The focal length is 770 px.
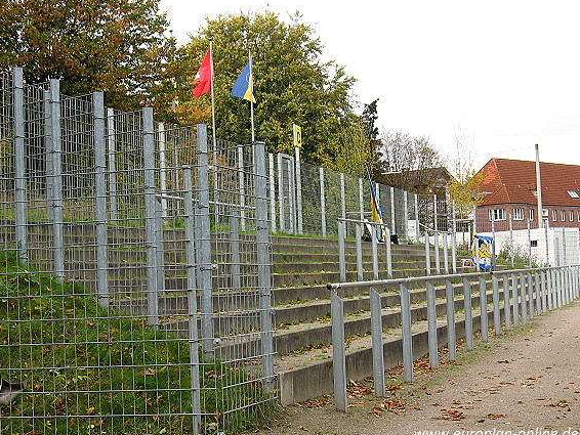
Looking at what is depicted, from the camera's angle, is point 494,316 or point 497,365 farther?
point 494,316

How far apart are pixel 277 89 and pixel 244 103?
2037 mm

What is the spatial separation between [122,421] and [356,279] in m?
9.90

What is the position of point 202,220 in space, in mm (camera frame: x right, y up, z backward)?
(-774, -27, -6810)

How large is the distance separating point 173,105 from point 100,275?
18.3 metres

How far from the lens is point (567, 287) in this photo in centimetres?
2568

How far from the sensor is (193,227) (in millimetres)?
6763

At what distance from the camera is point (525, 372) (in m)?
10.1

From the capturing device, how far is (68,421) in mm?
6466

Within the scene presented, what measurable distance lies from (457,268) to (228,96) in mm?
21340

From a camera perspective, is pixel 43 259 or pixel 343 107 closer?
pixel 43 259

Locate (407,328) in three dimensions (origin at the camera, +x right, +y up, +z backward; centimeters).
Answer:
(141, -133, -928)

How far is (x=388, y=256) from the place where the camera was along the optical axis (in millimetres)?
17736

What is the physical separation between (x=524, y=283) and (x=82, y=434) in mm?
12740

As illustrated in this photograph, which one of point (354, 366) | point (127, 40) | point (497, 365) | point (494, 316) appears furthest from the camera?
point (127, 40)

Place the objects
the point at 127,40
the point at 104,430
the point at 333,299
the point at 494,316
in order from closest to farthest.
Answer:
the point at 104,430 < the point at 333,299 < the point at 494,316 < the point at 127,40

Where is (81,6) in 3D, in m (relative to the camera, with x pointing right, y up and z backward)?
(-5.90, 5.97, -21.78)

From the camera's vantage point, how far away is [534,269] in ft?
62.3

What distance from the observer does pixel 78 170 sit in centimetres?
922

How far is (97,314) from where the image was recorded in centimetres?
718

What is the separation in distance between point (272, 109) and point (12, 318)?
37.0 meters

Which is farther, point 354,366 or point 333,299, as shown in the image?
point 354,366

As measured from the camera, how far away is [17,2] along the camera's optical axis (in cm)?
2102
